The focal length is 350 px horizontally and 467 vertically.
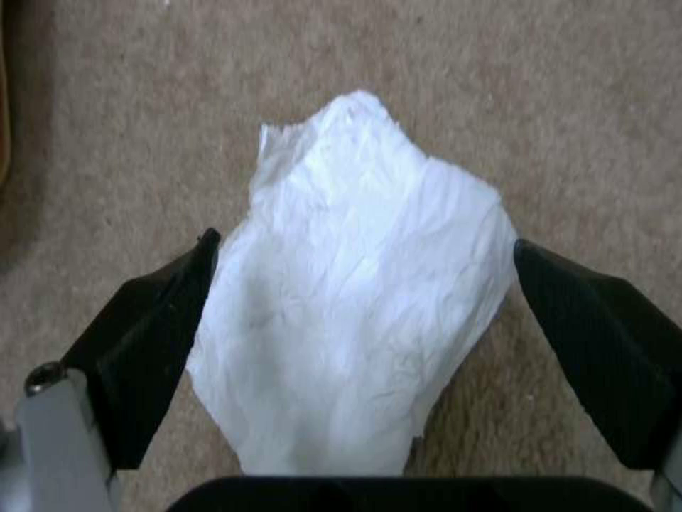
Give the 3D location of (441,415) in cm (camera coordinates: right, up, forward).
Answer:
(4.4, -5.2, 15.1)

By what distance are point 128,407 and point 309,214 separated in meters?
0.085

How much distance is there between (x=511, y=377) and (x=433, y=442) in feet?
0.137

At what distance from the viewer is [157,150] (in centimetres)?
18.0

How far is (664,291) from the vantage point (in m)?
0.156

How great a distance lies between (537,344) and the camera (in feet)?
0.520

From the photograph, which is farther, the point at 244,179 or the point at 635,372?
the point at 244,179

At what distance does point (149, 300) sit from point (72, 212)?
0.127m

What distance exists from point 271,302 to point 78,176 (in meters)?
0.124

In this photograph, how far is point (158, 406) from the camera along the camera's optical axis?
87mm

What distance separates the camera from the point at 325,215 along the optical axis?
0.143 metres

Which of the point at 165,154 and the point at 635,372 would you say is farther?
the point at 165,154

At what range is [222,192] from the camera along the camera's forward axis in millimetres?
174

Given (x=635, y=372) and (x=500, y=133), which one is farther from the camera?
(x=500, y=133)

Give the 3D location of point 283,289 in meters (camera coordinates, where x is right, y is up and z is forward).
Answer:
(-0.023, -0.010, 0.138)

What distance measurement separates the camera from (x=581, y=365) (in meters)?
0.091

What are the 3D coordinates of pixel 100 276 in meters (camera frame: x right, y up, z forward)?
(-0.115, -0.007, 0.165)

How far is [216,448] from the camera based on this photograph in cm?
14.5

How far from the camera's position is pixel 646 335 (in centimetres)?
7.6

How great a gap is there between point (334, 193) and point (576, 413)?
5.05 inches

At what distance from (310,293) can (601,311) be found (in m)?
0.093
